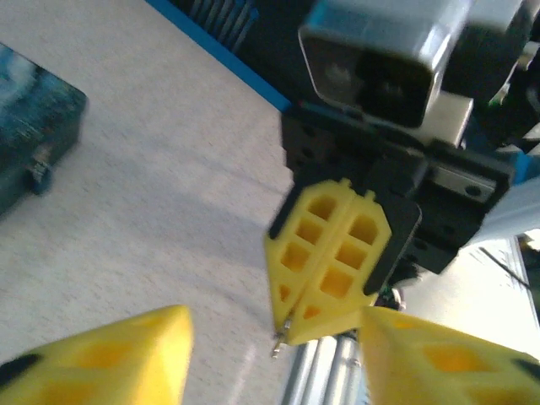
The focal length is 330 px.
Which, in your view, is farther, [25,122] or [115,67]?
[115,67]

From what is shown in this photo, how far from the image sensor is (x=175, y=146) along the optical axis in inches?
19.22

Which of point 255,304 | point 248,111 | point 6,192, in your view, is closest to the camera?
point 6,192

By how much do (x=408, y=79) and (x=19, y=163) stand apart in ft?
1.075

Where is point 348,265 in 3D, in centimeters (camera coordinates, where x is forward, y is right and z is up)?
(13.1, 3.2, -2.5)

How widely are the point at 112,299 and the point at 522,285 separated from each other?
3.286 feet

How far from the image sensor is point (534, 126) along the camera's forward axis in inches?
7.22

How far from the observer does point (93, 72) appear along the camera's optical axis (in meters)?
0.475

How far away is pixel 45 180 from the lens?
0.347 meters

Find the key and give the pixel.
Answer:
(278, 343)

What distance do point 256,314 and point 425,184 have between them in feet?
1.061

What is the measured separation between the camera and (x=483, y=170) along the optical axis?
0.132 m

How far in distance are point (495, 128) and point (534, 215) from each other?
9.29 inches

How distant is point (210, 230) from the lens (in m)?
0.447

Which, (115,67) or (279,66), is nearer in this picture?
(115,67)

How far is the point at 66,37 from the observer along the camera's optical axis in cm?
48.2

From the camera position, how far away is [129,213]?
39.8 cm

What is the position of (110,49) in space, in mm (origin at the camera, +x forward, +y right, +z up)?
(517, -253, 243)
